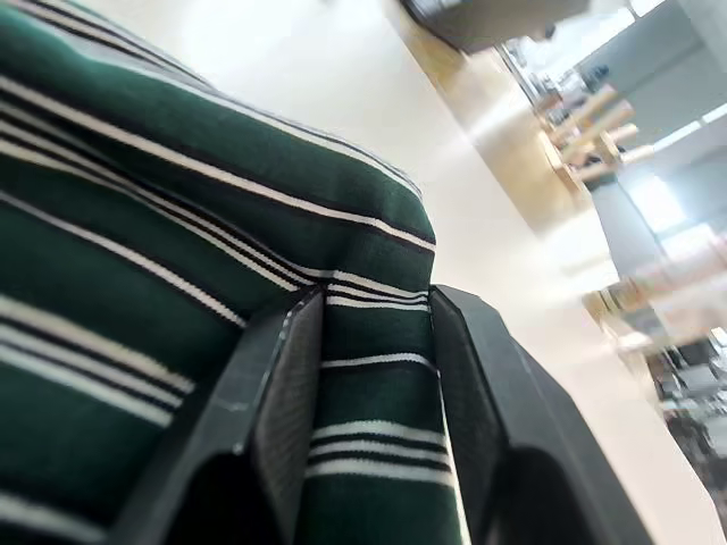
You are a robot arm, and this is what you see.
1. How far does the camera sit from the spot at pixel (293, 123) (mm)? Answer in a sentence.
Relative to the camera, the spot at pixel (293, 123) sits at a depth of 87 mm.
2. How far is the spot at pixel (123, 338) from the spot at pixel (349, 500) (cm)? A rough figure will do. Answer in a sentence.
The Euclidean distance from the spot at pixel (123, 338) to the spot at pixel (349, 500) measures 6 cm.
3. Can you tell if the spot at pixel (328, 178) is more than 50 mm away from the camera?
Yes
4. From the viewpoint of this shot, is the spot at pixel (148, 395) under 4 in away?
Yes
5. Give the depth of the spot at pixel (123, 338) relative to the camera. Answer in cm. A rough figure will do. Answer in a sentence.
The distance from the camera to the spot at pixel (123, 338) is 7 cm.
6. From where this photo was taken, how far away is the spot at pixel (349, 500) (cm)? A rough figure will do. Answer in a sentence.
The z-distance from the camera to the spot at pixel (349, 500) is 7 cm.
